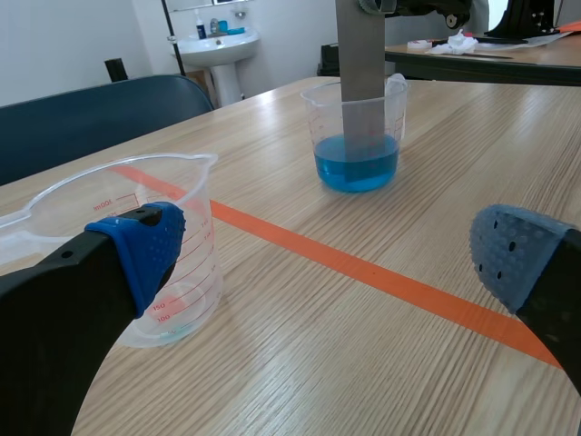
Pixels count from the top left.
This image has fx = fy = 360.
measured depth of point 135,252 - 9.0 centimeters.
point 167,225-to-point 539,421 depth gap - 4.3 centimeters.
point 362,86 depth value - 32.5 centimeters.
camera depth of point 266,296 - 23.1 centimeters.
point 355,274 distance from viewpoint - 24.3 centimeters.
